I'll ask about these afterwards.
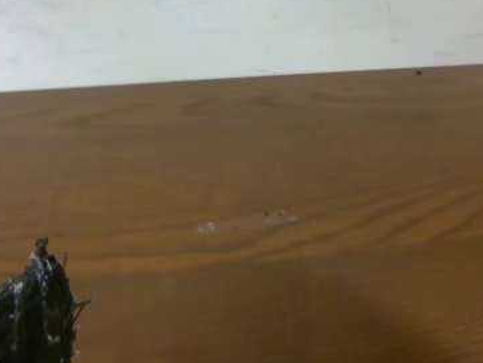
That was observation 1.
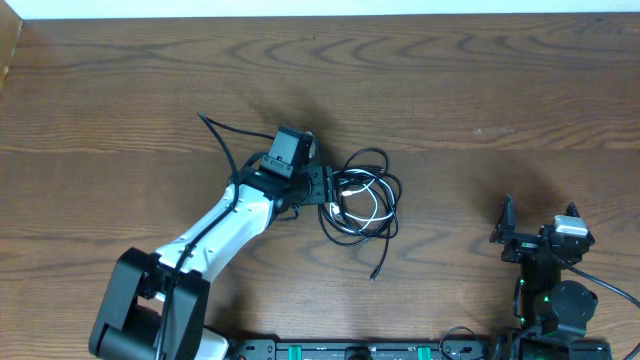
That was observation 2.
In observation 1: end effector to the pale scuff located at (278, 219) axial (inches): 9.0
